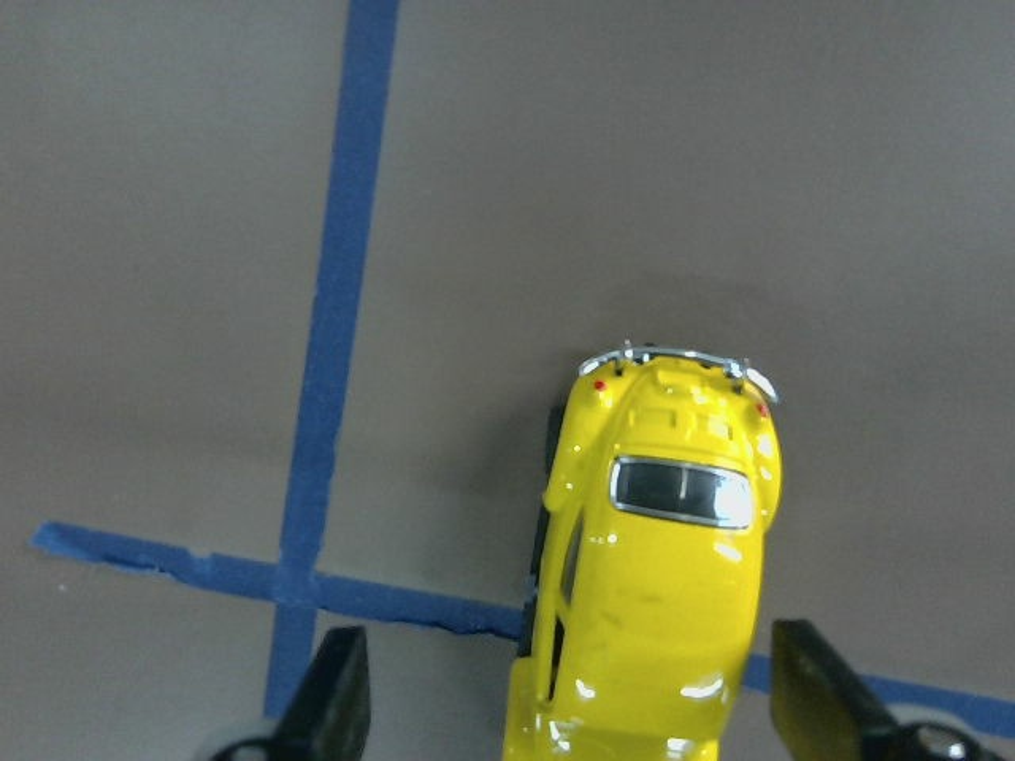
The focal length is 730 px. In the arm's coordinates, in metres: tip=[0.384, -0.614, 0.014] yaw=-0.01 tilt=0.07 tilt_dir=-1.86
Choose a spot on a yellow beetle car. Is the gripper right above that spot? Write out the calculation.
Yellow beetle car: pixel (660, 500)
Going straight down, the gripper lands at: (566, 651)
Offset right in the picture ≈ 0.017 m
Offset up in the picture ≈ 0.039 m
Picture right, in the arm's axes = (cos(yaw), sin(yaw)) = (cos(-0.01), sin(-0.01)) = (1.000, -0.010)
Picture up, in the arm's axes = (-sin(yaw), cos(yaw)) = (0.010, 1.000)
Move = offset right * picture right + offset up * picture up = 0.017 * (1.000, -0.010) + 0.039 * (0.010, 1.000) = (0.017, 0.039) m
New position = tip + move = (0.384, -0.614) + (0.017, 0.039) = (0.401, -0.575) m
Length of the move = sqrt(0.017^2 + 0.039^2) = 0.043 m
Lined up (within 0.02 m)? 0.043 >= 0.02, so no
